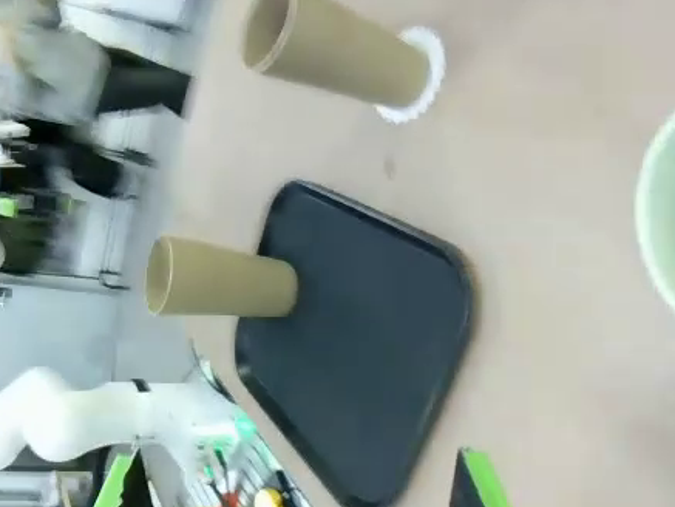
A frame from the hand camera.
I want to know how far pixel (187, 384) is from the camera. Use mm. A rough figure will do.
990 mm.
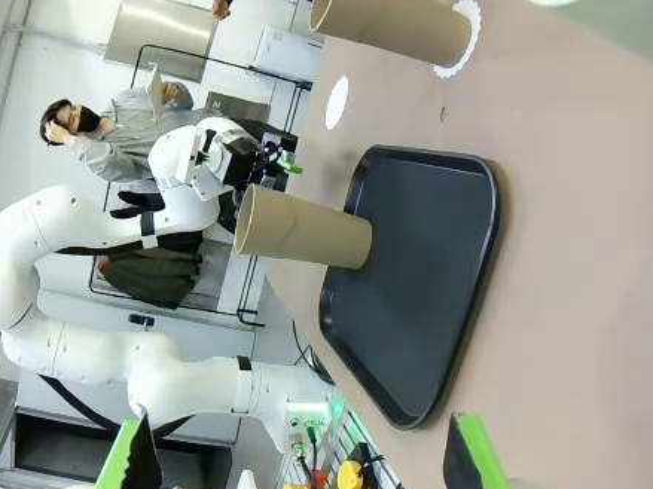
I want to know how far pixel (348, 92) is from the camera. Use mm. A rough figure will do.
882 mm.
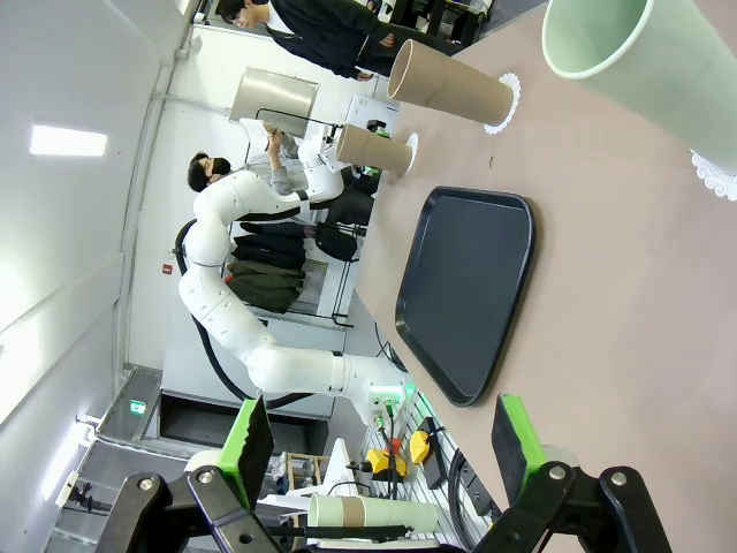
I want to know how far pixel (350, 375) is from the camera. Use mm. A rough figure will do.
995 mm.
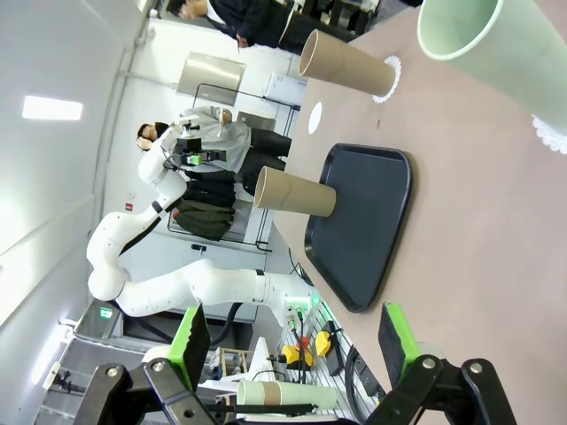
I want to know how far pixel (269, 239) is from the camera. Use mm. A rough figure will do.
4666 mm.
